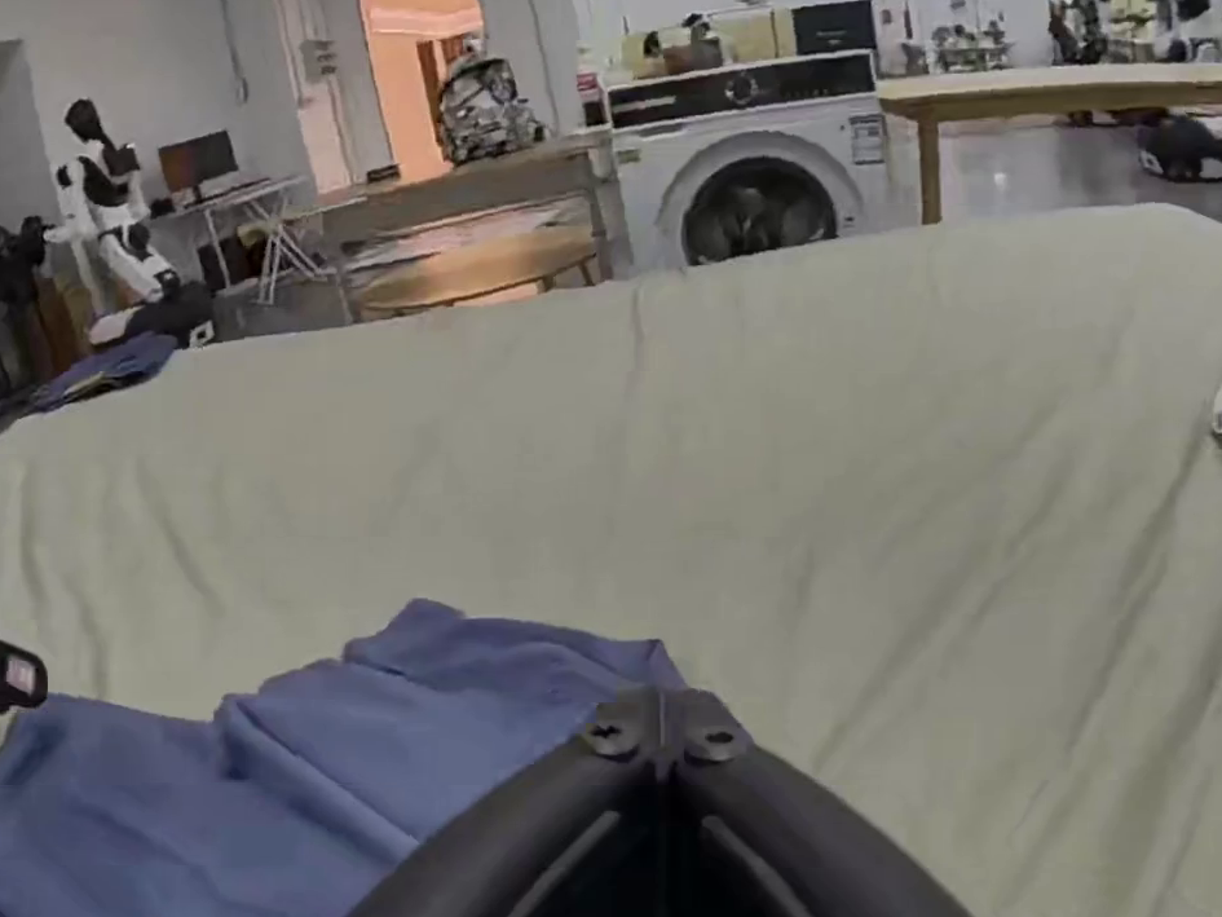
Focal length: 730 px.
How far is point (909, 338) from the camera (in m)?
0.688
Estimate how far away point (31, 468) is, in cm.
76.6
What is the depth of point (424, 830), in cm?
28.7
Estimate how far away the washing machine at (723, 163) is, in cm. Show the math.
Actual size ≈ 59.4 cm
Opposite edges: (617, 181), (886, 136)
Size in pixels = √((886 − 617)² + (181 − 136)²) = 273 px
Distance = focal length × actual size / size in pixels = 730 × 59.4 / 273 = 158.8 cm
